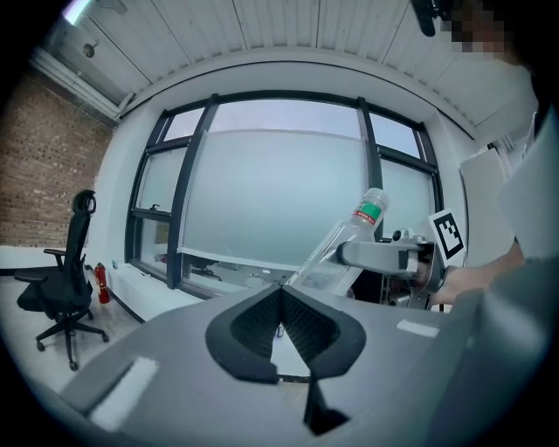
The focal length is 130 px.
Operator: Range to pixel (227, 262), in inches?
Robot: 43.0in
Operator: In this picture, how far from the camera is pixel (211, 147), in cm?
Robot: 118.6cm
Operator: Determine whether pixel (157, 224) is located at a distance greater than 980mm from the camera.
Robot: yes
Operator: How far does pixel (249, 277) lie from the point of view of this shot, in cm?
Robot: 107.6cm
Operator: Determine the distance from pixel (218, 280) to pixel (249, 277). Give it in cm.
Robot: 31.3cm
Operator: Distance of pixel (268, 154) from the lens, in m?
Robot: 1.113m
